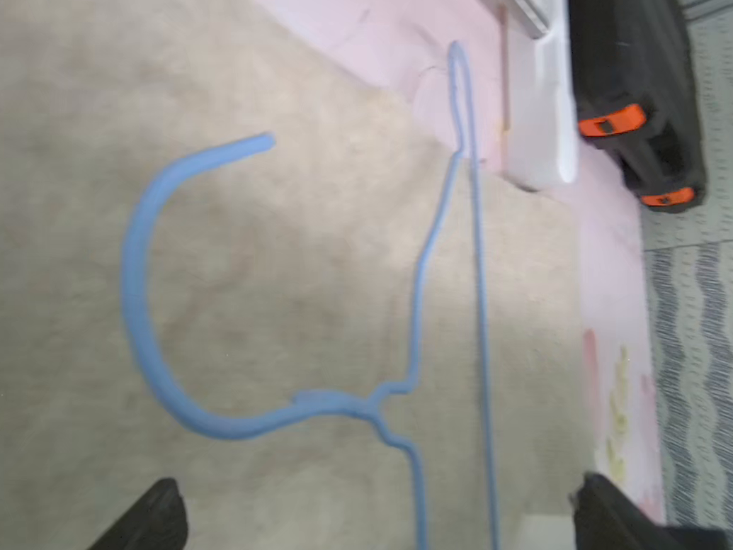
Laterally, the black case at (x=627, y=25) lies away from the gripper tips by 22 centimeters right.
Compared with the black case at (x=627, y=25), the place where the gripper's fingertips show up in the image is lower.
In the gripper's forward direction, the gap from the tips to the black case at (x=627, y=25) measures 38 centimeters.
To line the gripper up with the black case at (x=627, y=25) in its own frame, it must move 5 centimeters up.
